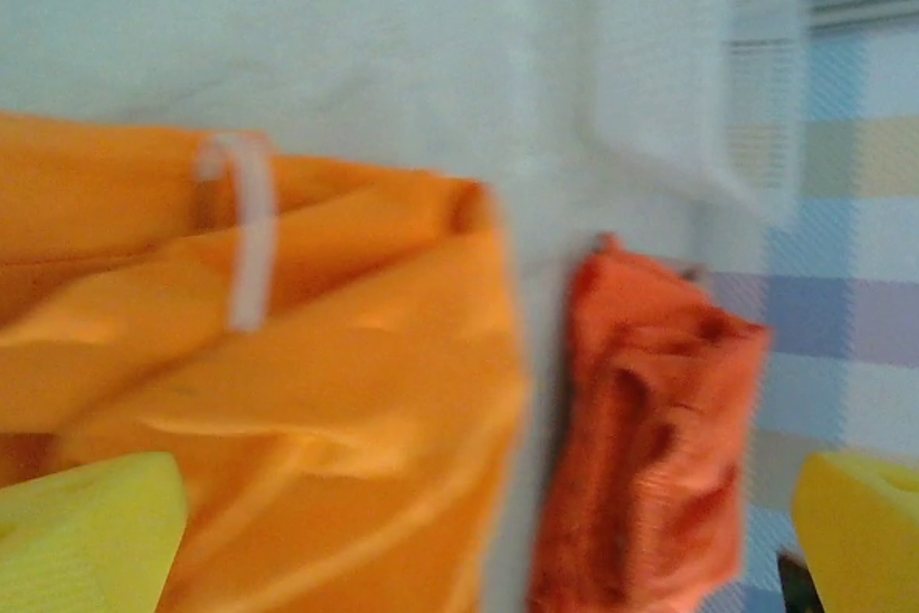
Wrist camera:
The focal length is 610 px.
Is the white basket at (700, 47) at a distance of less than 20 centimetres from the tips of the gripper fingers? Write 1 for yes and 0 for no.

0

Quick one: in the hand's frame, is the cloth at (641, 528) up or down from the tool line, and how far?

down by 25.8 centimetres

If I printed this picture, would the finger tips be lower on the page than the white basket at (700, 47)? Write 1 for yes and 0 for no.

1

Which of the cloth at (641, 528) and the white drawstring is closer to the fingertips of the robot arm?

the white drawstring

